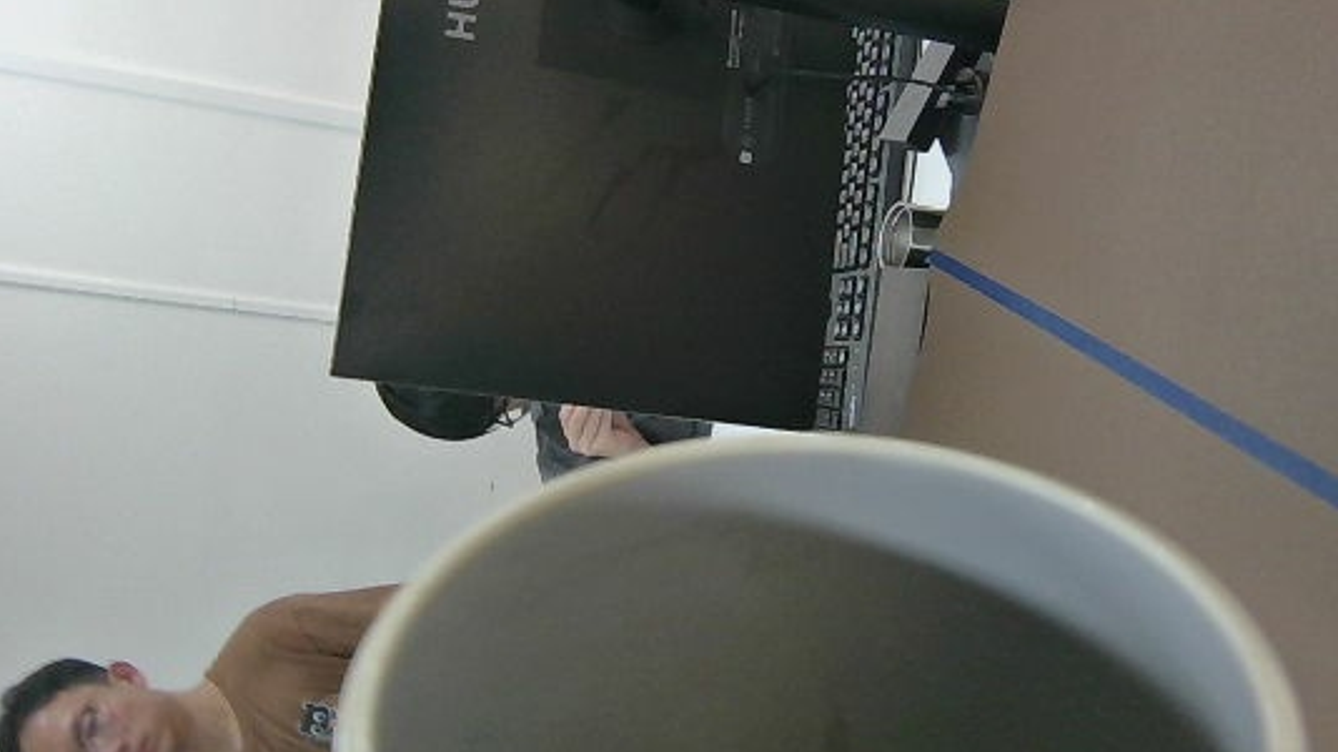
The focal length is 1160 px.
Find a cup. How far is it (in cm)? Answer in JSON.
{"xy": [762, 685], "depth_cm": 15.5}
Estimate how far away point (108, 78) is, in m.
2.250
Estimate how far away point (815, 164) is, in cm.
79.5
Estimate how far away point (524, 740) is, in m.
0.141
